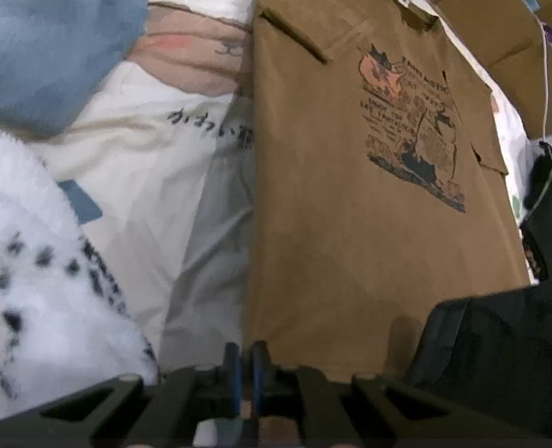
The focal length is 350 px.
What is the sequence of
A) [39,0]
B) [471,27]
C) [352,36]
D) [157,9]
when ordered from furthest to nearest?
[471,27] > [352,36] > [157,9] > [39,0]

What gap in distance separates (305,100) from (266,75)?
2.09 inches

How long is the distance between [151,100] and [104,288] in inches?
8.18

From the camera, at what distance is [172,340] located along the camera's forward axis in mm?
292

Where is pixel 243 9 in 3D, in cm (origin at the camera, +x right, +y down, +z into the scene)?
(-3.2, -27.6, 38.6)

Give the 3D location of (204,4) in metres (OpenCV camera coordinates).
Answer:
(-0.078, -0.273, 0.363)

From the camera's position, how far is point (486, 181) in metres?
0.564

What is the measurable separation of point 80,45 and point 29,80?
0.203 ft

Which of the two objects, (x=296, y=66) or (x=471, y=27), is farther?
(x=471, y=27)

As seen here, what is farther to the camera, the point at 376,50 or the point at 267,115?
the point at 376,50

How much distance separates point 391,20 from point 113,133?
516 millimetres

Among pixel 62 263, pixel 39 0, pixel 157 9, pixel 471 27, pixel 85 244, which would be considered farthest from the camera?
pixel 471 27

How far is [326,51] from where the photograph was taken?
1.378 feet

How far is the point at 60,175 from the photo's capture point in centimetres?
26.4

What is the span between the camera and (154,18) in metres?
0.335

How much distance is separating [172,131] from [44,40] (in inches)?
6.37

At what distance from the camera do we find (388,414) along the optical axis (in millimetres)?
70

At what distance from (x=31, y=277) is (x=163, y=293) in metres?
0.170

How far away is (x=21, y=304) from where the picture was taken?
12.0 cm

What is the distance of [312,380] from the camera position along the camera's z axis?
0.090 m

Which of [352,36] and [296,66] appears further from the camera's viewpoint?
[352,36]

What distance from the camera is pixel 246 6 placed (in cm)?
38.9

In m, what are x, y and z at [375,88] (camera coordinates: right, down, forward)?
(0.142, -0.191, 0.454)
